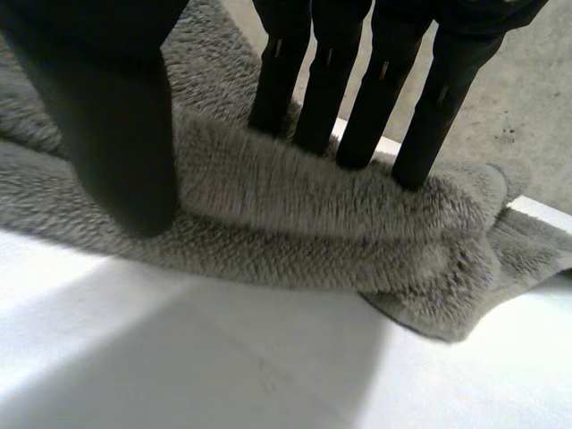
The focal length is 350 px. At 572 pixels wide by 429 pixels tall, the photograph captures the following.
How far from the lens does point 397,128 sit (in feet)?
1.922

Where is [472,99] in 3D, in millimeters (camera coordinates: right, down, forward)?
(284, -168, 524)

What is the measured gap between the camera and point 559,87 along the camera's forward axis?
473mm

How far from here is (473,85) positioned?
0.519 m

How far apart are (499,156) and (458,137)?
0.066 m

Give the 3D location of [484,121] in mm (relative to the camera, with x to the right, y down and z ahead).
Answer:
(303, -136, 524)

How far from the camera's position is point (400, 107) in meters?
0.575

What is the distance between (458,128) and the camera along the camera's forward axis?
21.37 inches

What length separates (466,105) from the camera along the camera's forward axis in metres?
0.529

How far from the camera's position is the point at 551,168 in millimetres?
500

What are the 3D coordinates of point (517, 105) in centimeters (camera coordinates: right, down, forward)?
(33.7, -15.3, 50.0)

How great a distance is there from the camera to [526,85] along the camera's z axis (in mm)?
489

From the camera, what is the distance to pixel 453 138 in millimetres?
550
